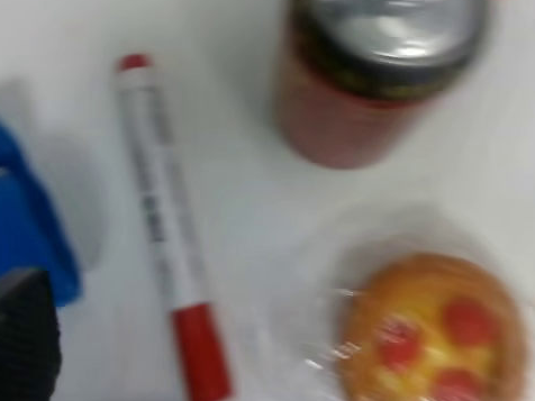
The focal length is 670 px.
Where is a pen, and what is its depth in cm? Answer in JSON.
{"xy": [165, 224], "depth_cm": 26.3}
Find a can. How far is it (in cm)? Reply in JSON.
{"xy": [379, 20], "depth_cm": 18.5}
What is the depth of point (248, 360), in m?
0.26
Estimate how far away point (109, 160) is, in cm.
27.4
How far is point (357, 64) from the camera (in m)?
0.19
